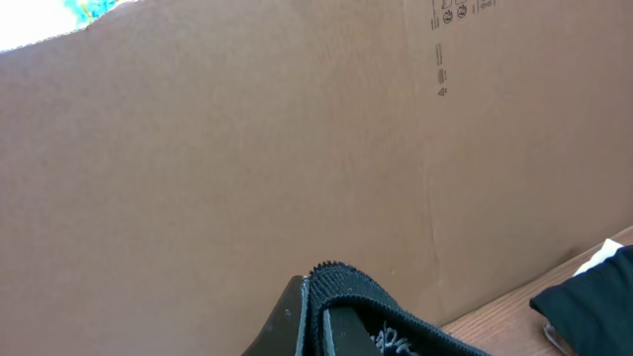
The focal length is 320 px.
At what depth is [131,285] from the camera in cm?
43.6

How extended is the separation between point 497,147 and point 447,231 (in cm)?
17.9

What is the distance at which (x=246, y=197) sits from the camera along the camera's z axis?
436 mm

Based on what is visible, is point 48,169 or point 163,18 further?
point 48,169

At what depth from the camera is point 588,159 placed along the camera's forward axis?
67.7cm

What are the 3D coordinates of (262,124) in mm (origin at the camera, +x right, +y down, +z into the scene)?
(-69, -68, 400)

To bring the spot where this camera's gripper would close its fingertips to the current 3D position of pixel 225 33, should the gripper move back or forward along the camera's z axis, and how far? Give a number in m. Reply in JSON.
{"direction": "forward", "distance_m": 0.248}

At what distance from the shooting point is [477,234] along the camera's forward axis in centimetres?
65.1

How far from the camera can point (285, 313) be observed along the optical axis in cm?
6.9

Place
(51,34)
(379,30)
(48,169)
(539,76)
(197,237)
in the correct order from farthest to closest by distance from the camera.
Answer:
(539,76) → (197,237) → (379,30) → (48,169) → (51,34)

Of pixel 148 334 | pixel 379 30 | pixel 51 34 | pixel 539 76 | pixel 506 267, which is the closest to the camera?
pixel 51 34

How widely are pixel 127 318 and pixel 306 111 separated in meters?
0.39

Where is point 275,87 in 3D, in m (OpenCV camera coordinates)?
(-0.051, -0.110, 0.386)

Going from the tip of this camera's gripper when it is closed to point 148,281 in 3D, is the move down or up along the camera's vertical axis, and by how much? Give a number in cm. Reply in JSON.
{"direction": "down", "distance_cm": 10.9}

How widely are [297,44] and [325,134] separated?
12.1 centimetres

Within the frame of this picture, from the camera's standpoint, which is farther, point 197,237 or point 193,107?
point 197,237

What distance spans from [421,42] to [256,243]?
367 millimetres

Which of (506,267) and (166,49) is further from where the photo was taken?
(506,267)

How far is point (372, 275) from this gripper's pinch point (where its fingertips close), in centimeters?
52.7

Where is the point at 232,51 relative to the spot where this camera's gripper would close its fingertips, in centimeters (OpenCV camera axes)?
(-9.3, -17.4, 25.8)

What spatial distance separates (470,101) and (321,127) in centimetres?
25.7

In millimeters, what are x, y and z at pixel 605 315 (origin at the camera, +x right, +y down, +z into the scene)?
(483, 230, 535)

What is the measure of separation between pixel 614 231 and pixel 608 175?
20.9cm

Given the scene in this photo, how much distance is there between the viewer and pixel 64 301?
1.362 ft

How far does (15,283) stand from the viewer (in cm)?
38.5

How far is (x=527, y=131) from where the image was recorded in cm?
58.2

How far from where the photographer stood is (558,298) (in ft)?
1.96
